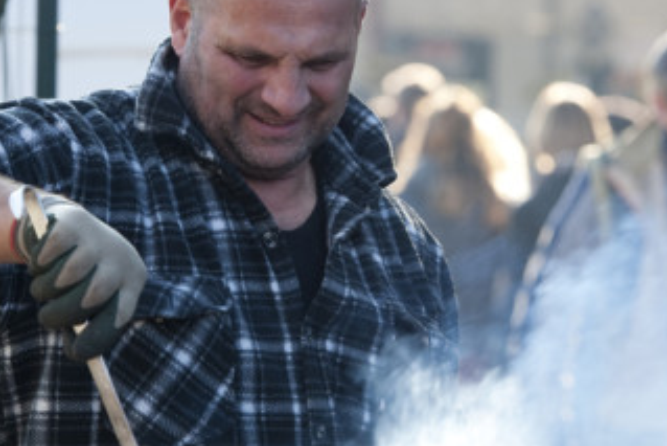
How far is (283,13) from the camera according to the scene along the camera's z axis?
2.01m

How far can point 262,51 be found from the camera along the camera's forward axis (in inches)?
79.4

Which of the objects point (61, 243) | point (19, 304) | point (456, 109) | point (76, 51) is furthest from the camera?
point (456, 109)

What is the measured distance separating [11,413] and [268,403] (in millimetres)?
314

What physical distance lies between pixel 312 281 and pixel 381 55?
1207cm

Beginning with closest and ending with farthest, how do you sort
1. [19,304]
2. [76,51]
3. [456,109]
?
[19,304] < [76,51] < [456,109]

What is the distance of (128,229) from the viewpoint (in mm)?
2019

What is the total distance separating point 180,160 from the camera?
2.11 meters

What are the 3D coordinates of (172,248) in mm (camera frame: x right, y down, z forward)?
(-201, 31, 2042)

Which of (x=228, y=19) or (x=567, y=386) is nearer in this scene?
(x=228, y=19)

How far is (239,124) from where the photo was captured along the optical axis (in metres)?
2.08

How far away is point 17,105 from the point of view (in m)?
2.05

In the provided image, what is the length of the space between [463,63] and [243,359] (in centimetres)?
1364

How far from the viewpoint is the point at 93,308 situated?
1628 mm

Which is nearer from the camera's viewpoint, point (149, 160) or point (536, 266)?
point (149, 160)

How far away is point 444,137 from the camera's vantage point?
563 cm

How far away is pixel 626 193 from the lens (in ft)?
15.4

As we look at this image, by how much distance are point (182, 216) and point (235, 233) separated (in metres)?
0.07

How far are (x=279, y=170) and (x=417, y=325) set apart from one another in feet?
1.02

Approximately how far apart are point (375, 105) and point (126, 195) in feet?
18.3

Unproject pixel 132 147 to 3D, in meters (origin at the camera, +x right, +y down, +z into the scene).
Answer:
(-0.26, -0.10, 2.09)

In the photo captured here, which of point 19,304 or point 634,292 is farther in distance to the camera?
point 634,292

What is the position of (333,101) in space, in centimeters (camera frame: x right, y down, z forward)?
(0, -16, 209)
